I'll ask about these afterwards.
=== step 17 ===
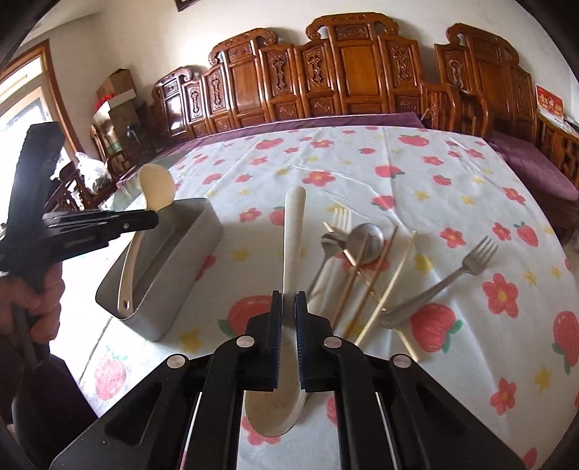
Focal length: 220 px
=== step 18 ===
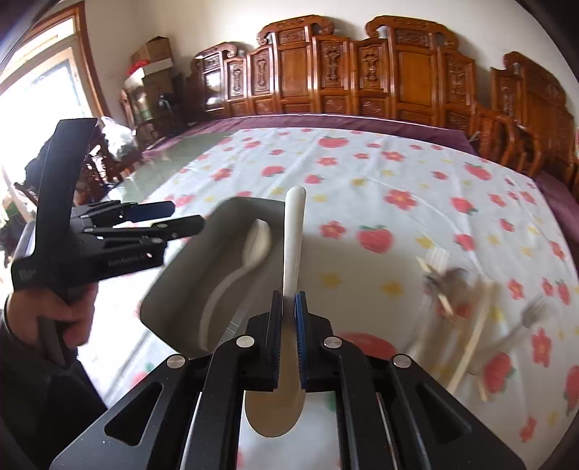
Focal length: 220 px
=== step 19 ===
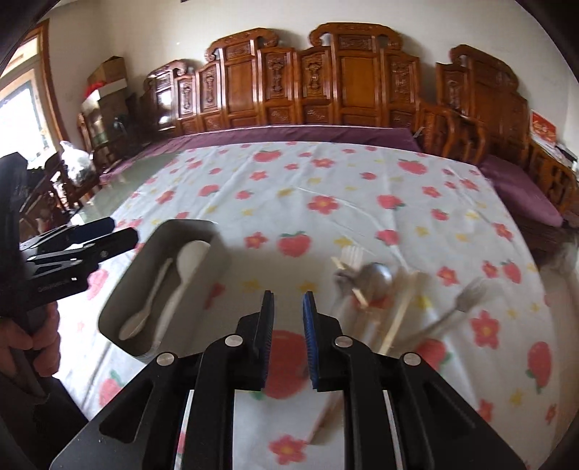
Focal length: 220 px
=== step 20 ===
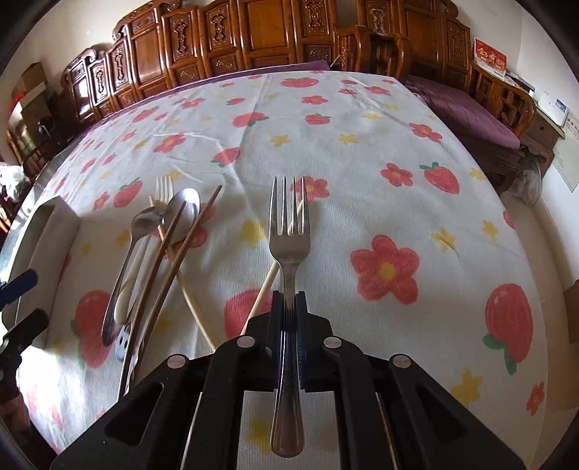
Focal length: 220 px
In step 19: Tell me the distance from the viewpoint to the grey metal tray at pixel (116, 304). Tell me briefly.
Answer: Somewhere near 22.9cm.
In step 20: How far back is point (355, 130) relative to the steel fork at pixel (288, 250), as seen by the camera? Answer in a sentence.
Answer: The gap is 10.4cm.
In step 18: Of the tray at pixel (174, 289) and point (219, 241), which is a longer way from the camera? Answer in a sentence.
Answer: Point (219, 241) is the farther one.
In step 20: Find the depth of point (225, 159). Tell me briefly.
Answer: 23.6cm or so.
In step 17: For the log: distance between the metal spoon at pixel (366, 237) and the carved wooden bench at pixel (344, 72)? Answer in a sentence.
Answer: I get 116.6cm.
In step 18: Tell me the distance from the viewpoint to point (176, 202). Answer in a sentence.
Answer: That's 43.9cm.
